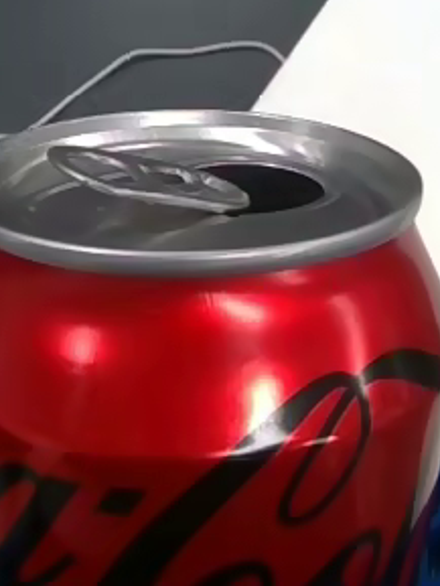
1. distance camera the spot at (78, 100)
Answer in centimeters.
133.9 cm.
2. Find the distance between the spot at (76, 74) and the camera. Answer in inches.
53.1 in.
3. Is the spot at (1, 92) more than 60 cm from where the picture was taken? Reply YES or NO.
YES.
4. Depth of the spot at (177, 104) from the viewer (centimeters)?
134.6 cm.
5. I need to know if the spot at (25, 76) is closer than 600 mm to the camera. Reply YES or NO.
NO.
